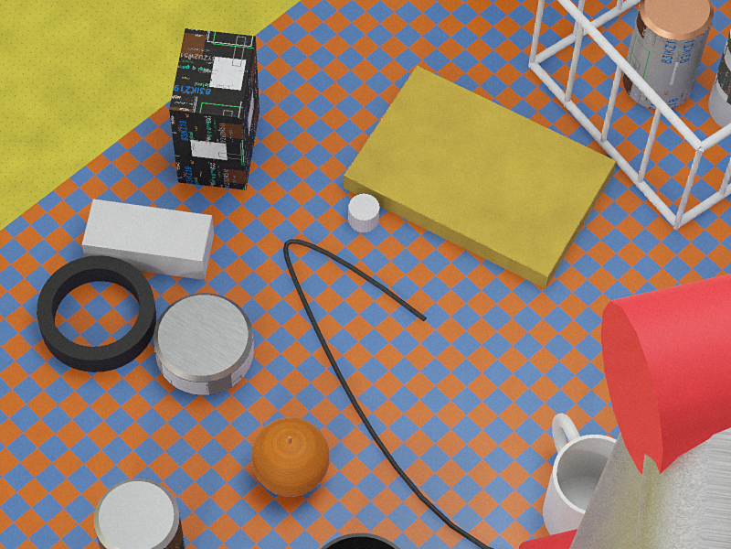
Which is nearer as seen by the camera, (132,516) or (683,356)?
(683,356)

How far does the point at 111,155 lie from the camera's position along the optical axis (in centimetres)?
186.1

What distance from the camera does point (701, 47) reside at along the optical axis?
181.8 cm

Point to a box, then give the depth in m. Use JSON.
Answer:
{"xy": [215, 108], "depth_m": 1.740}

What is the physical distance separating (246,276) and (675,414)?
81.8 centimetres

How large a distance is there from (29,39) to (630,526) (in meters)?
1.74

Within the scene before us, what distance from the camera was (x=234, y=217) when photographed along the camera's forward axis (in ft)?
6.01

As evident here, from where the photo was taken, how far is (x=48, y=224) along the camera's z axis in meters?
1.83

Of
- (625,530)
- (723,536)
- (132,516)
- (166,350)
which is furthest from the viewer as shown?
(166,350)

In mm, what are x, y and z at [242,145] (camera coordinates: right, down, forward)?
(-107, -113, 1777)

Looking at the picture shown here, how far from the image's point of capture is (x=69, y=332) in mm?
1776

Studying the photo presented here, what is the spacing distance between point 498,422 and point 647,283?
19.3 centimetres

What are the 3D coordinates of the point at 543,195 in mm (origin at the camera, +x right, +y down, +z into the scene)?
(159, -71, 1822)

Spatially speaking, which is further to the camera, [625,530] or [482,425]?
[482,425]

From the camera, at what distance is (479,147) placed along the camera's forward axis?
72.61 inches

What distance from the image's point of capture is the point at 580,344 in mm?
1779

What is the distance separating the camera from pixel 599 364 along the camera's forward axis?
1771 mm

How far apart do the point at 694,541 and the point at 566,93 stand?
0.89 m
